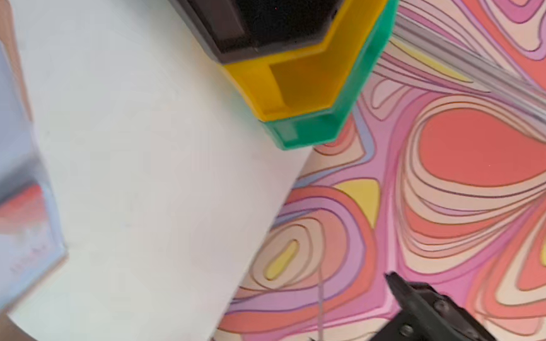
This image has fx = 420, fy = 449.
[INFO] pixel x=150, y=311 or pixel x=497, y=43 in front: pixel x=150, y=311
[INFO] farther target (pixel x=446, y=0, pixel x=290, y=133): pixel x=446, y=0
[INFO] real distance pixel x=497, y=43 to pixel x=150, y=311 (centimetres): 73.6
[INFO] pixel x=540, y=232 depth from viewpoint (centimetres): 78.6
[INFO] pixel x=22, y=7 distance from viewpoint (centimetres): 17.5
